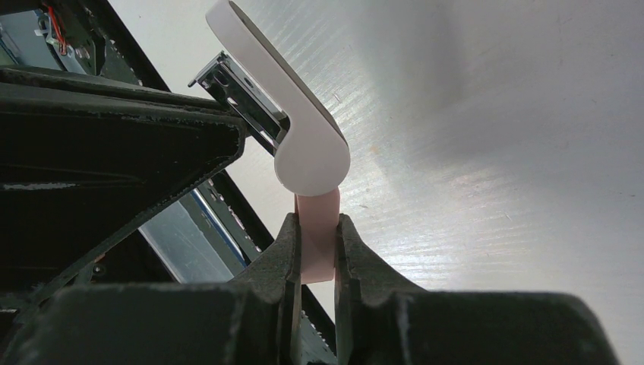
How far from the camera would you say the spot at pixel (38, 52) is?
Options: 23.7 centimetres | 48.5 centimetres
48.5 centimetres
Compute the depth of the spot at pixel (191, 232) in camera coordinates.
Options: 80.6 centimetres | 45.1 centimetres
45.1 centimetres
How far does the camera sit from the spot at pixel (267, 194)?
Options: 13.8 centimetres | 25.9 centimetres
25.9 centimetres
